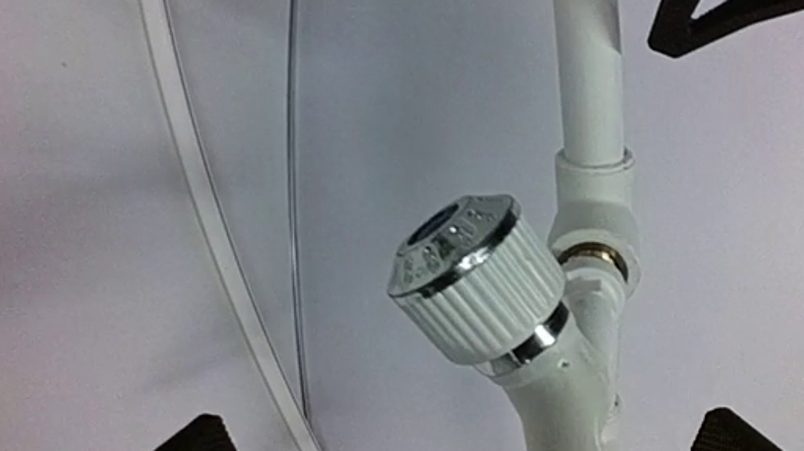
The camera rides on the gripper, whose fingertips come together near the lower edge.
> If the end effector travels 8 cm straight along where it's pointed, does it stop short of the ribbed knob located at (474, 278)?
no
